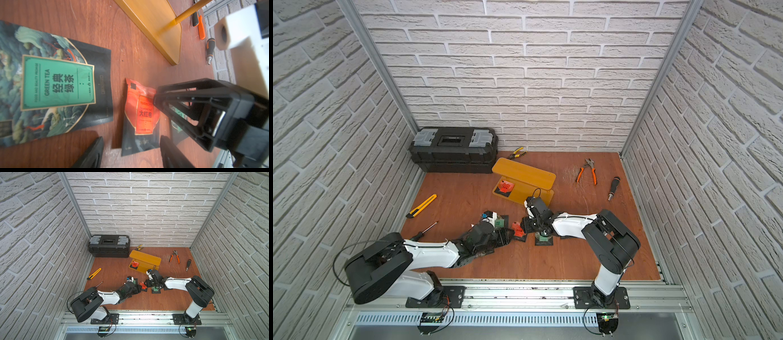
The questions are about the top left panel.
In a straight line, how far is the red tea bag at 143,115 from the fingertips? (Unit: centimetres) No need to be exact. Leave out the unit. 4
